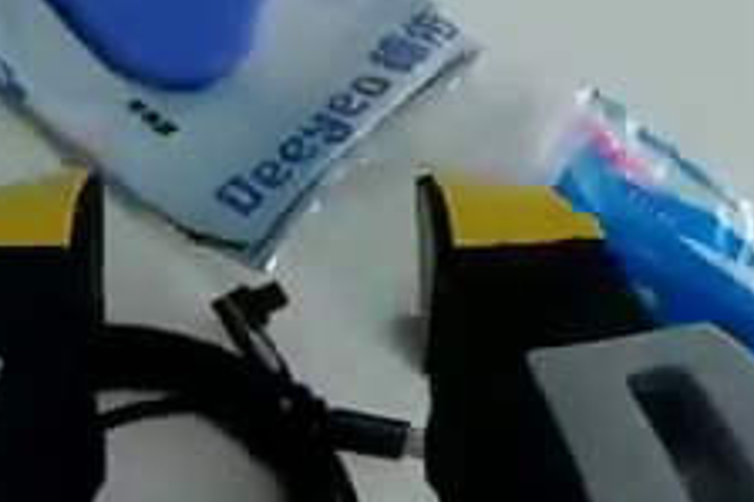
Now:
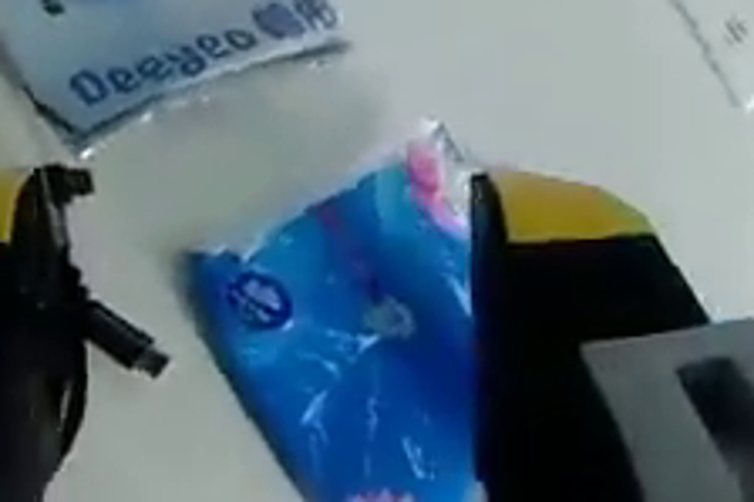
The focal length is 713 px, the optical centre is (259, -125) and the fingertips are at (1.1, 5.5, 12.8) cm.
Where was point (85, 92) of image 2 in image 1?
[238, 202]
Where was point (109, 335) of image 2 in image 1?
[364, 435]
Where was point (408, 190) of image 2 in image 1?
[607, 169]
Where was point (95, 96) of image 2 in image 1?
[250, 202]
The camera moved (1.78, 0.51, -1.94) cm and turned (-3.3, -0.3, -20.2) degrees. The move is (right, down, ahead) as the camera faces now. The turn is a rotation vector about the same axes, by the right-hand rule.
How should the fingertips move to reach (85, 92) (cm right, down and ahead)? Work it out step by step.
Same point in image 1: (238, 202)
Lens distortion: large, but it mostly cancels out here
With the camera's turn undone = (238, 202) rotated by (3.3, 0.3, 20.2) degrees = (140, 128)
Disparity in x = 140 − 85 = 55 px
Pixels from centre = 140 − 259 = -119 px
Depth = (focal length × move right − pixels from centre × move ahead) / disparity = (713 × 1.78 − (-119) × (-1.94)) / 55 = (1269.14 − 230.86) / 55 = 1038.28 / 55 = 18.9 cm
Right of the camera ≈ -4.9 cm
Down from the camera ≈ 6.1 cm
Offset = (right, down, depth) − fingertips = (-4.9, 6.1, 18.9) − (1.1, 5.5, 12.8) = (-6.0, 0.6, 6.1) cm
Between the fingers? no
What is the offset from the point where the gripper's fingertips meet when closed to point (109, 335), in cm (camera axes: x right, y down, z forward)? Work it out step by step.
Same point in image 1: (364, 435)
Lens distortion: too large to triangulate
Depth ≈ 15.4 cm
Right of the camera ≈ -3.9 cm
Down from the camera ≈ 11.9 cm
Offset = (right, down, depth) − fingertips = (-3.9, 11.9, 15.4) − (1.1, 5.5, 12.8) = (-5.0, 6.4, 2.6) cm
Between the fingers? no
